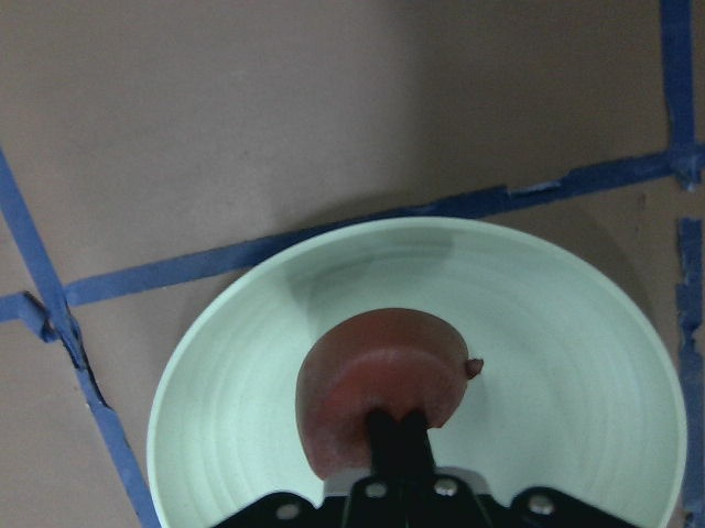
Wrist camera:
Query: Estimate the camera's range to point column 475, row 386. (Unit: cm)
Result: 20.5
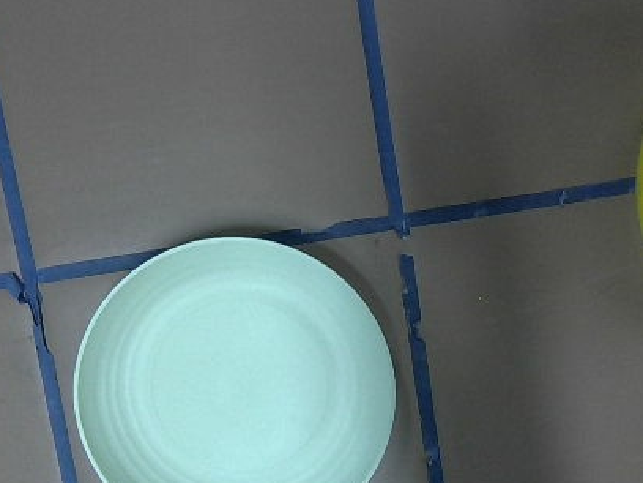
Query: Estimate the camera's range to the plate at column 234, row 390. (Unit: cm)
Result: 48.5
